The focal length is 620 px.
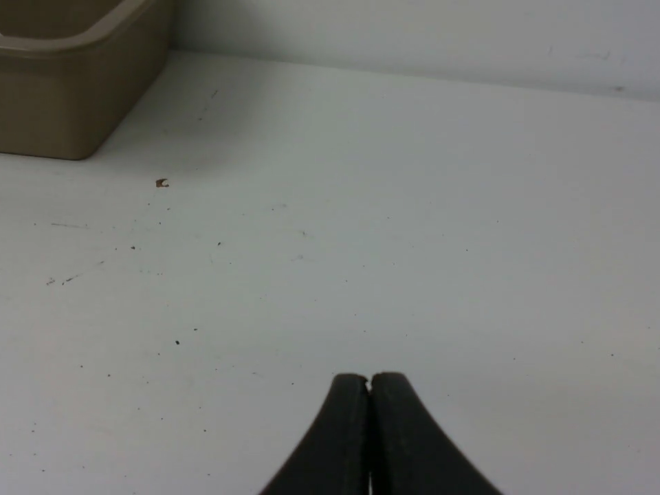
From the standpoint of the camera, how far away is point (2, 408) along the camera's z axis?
27.5cm

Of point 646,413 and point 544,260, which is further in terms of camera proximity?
point 544,260

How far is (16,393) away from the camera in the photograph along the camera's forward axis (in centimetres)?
28.1

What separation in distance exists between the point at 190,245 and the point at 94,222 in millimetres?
62

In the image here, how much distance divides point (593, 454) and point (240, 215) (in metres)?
0.238

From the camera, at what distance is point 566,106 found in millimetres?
541

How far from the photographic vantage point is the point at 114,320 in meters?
0.317

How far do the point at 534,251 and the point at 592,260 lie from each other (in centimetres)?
3.5

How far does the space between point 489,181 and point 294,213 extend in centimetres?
14.3

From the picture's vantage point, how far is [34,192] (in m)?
0.397

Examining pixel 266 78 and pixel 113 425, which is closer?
pixel 113 425

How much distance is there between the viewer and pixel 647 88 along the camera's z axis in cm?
55.5

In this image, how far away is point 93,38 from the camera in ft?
1.171

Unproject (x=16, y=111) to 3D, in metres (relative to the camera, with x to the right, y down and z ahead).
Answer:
(-0.191, -0.083, 0.392)

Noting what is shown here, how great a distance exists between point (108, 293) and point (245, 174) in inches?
5.34

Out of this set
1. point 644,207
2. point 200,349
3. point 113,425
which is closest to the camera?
point 113,425

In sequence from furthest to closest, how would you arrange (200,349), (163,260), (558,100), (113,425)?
(558,100) > (163,260) > (200,349) > (113,425)

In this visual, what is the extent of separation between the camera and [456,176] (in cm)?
44.3

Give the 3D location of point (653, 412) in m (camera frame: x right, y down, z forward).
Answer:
(0.152, 0.078, 0.289)

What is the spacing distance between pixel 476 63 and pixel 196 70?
25.0 cm

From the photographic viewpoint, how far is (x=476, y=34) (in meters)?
0.546

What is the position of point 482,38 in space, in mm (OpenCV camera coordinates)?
(134, -183, 548)

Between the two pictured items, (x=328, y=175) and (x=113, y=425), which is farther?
(x=328, y=175)
